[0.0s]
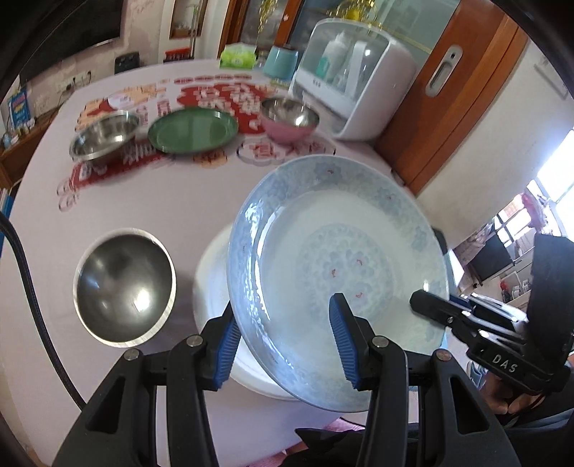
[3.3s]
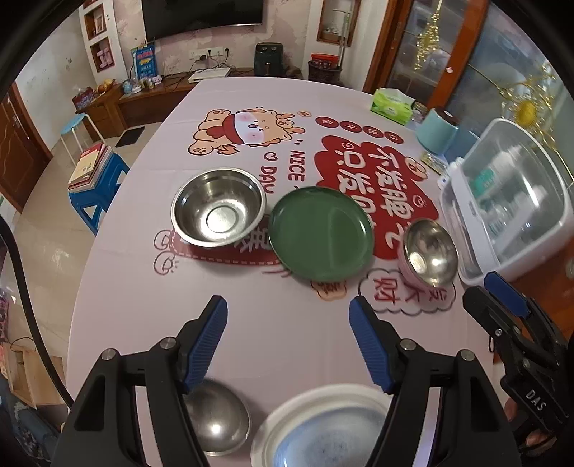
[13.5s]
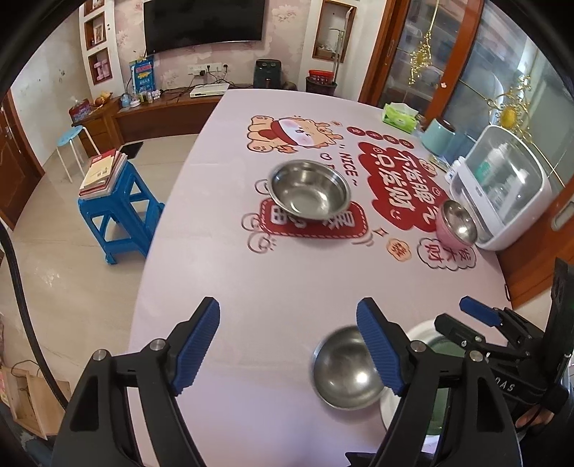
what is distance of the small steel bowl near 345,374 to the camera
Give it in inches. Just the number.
9.6
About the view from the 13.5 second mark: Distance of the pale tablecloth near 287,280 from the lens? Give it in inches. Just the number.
13.5
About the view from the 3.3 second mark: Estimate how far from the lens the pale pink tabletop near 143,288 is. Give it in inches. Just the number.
12.0
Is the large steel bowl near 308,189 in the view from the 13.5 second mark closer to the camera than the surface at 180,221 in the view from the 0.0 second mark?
No
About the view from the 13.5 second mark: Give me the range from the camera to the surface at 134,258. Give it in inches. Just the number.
42.8
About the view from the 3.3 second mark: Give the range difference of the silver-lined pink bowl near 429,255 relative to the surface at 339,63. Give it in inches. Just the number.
-38.4
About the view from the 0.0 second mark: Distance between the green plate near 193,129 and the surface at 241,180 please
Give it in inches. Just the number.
6.6
